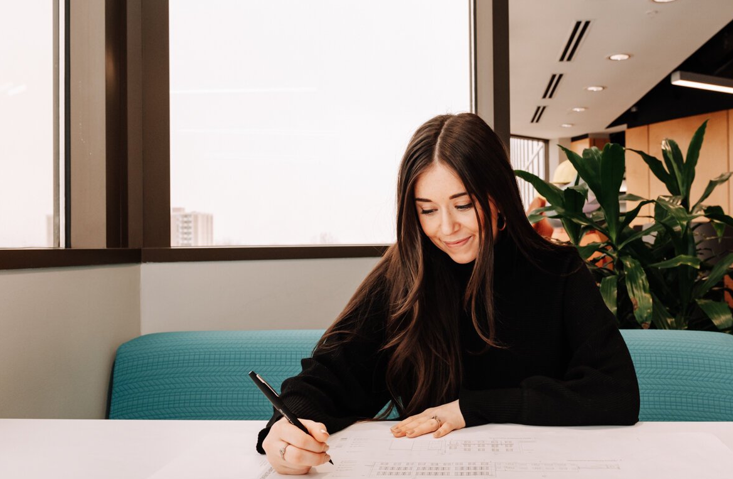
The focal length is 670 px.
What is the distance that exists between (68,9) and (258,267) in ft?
2.64

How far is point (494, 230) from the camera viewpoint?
1.28 m

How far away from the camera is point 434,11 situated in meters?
2.28

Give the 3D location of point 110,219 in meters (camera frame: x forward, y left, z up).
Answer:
(1.70, 0.64, 0.05)

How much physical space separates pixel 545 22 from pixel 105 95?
3650 mm

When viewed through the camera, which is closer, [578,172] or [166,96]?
[166,96]

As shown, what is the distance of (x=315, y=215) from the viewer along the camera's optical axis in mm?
2101

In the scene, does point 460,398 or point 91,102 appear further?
point 91,102

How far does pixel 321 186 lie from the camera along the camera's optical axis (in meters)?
2.11

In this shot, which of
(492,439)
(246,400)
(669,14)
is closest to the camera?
(492,439)

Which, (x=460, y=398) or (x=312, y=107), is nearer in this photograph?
(x=460, y=398)

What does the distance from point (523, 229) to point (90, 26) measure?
1176 millimetres

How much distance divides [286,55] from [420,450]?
1.47 meters

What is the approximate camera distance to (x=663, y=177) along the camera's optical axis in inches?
91.1

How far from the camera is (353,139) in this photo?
7.08ft

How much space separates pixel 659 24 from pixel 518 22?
1.03 m

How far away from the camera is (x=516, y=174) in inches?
79.5

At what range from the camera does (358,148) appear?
2166mm

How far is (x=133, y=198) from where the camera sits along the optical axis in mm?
1762

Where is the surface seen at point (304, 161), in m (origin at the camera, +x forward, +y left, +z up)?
(2.07, 0.19, 0.24)

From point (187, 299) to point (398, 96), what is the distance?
0.95 metres

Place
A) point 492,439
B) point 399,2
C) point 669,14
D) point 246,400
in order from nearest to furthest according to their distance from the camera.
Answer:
point 492,439 → point 246,400 → point 399,2 → point 669,14

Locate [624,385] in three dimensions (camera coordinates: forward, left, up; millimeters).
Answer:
(1021, -393, -223)
